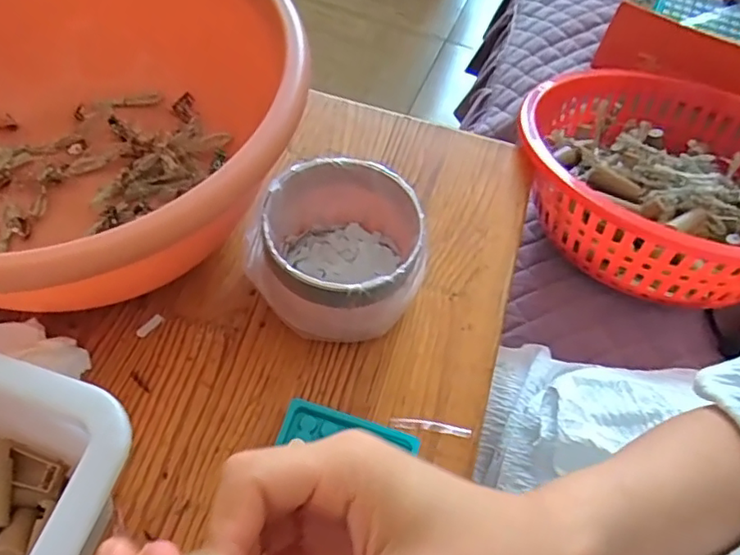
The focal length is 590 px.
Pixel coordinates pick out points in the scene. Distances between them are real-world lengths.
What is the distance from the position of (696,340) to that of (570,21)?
1.660ft

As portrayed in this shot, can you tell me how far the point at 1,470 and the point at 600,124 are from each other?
669mm

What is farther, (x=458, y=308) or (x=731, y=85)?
(x=731, y=85)

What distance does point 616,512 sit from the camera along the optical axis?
0.211m

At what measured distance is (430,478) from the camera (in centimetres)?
18.3

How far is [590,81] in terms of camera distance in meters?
0.685

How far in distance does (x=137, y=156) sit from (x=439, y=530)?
1.408 feet

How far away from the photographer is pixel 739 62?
0.692 m

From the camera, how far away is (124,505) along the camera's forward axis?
1.224ft

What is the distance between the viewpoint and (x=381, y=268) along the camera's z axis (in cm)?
47.1

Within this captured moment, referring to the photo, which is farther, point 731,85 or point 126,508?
point 731,85

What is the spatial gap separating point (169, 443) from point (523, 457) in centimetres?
25.8

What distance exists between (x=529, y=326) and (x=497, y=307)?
0.127 meters

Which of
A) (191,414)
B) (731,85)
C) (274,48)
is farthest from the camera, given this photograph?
(731,85)

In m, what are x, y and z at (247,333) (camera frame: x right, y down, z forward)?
(-0.096, 0.044, 0.451)

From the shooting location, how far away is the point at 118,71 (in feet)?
1.722

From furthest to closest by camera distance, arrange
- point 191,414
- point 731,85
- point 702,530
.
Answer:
1. point 731,85
2. point 191,414
3. point 702,530

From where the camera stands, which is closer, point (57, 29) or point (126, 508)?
point (126, 508)

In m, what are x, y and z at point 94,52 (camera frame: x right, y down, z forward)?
(-0.243, -0.197, 0.512)

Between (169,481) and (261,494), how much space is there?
262 millimetres

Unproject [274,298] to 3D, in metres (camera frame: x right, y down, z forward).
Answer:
(-0.070, 0.016, 0.426)

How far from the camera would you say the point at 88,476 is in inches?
10.80

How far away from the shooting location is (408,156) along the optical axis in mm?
568
